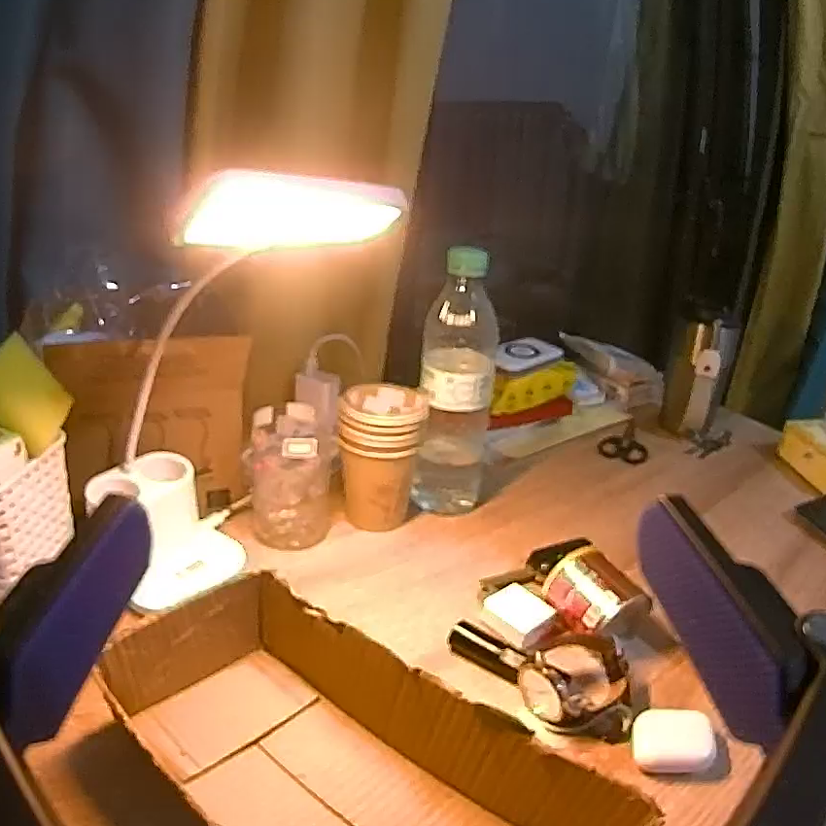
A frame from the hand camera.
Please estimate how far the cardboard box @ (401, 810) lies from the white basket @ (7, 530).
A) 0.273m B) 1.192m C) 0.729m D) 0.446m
A
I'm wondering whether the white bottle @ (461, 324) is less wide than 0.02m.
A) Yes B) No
B
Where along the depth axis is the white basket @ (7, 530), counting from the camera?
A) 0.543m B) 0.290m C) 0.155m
B
